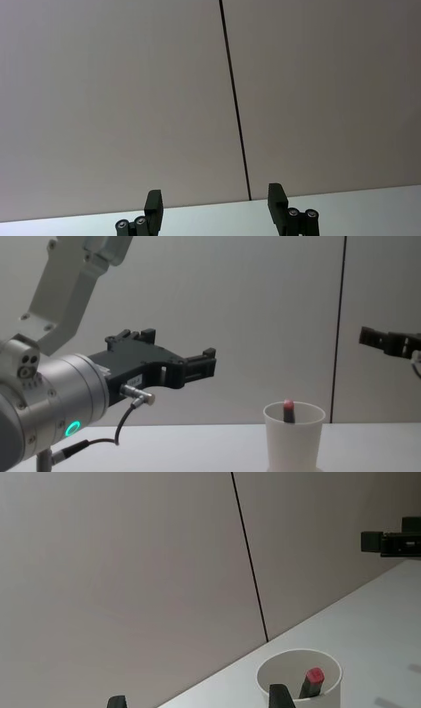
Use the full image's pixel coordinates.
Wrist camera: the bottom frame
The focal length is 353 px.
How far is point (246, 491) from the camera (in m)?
0.554
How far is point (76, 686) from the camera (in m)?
0.477
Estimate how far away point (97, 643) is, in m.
0.481
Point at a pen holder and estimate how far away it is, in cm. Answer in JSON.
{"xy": [289, 664], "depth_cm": 38.7}
